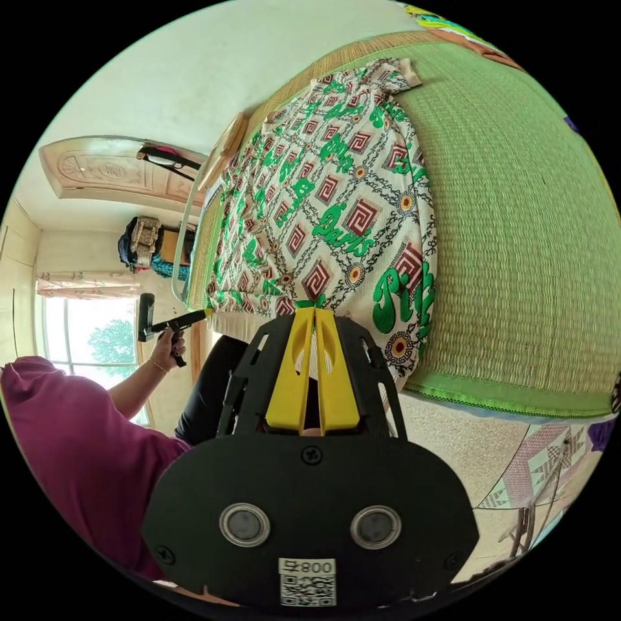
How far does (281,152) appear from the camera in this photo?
31.9 cm

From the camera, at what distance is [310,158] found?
24.8 cm

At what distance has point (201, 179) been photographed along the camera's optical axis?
0.75 meters

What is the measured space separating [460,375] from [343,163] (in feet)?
0.92

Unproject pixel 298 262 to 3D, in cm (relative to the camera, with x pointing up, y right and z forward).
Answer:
(7.5, -1.6, 24.8)

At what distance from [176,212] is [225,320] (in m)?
2.04

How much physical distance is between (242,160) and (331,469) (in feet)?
2.46

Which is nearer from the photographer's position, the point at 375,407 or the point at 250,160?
the point at 375,407

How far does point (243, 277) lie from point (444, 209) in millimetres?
353

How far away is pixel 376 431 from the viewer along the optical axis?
0.06 m

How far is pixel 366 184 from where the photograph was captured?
17.6cm

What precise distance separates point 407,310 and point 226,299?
0.38m

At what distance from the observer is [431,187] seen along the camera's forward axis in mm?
125

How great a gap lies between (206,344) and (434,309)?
3101 millimetres

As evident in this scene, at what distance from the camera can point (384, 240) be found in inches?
6.36

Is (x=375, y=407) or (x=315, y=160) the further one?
(x=315, y=160)

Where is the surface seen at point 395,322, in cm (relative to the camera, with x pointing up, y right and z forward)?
(-0.5, 7.4, 14.9)

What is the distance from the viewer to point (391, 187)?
0.15m

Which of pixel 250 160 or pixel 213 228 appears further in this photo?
pixel 213 228

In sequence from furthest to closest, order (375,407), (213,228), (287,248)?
(213,228) > (287,248) > (375,407)

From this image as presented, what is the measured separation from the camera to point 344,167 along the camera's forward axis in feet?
0.65

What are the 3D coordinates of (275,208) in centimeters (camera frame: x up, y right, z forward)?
(20.4, -6.5, 30.8)

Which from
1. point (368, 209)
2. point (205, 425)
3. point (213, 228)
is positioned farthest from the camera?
point (213, 228)
